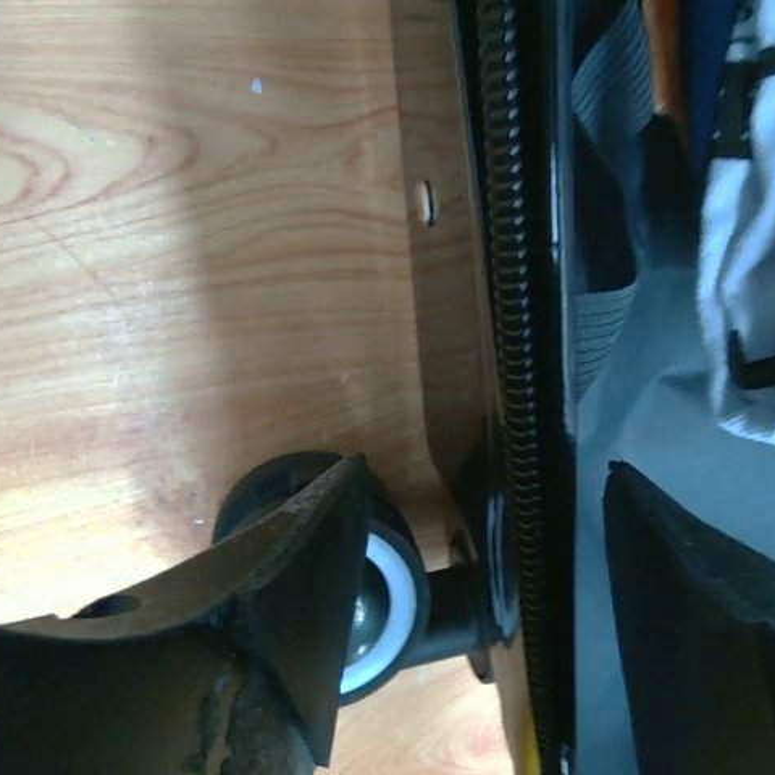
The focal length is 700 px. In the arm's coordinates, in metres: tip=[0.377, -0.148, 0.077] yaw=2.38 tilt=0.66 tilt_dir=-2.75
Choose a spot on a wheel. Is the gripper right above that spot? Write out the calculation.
Wheel: pixel (393, 593)
Going straight down, the gripper lands at: (430, 401)
Error right in the picture ≈ -0.018 m
Error up in the picture ≈ -0.036 m
Picture right, in the arm's axes = (cos(yaw), sin(yaw)) = (cos(2.38), sin(2.38)) = (-0.724, 0.690)
Picture up, in the arm's axes = (-sin(yaw), cos(yaw)) = (-0.690, -0.724)
Move = error right × picture right + error up × picture up = -0.018 × (-0.724, 0.690) + (-0.036) × (-0.690, -0.724) = (0.038, 0.014) m
Target = tip + move = (0.377, -0.148) + (0.038, 0.014) = (0.415, -0.134) m
Distance to move = √(0.038² + 0.014²) = 0.040 m
Lined up (within 0.02 m)? 0.040 ≥ 0.02, so no
